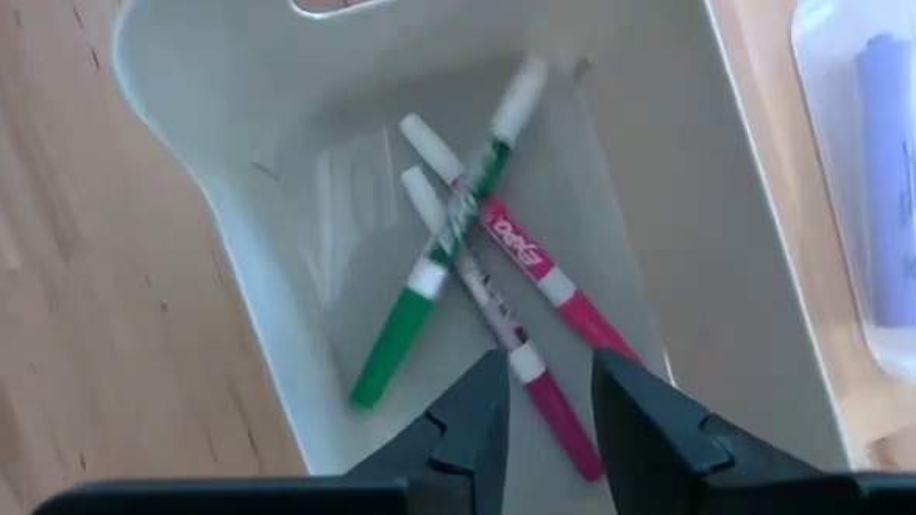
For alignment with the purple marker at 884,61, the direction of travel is right.
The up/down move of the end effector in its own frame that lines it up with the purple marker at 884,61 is seven centimetres up.
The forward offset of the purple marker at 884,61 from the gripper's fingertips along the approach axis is twelve centimetres.
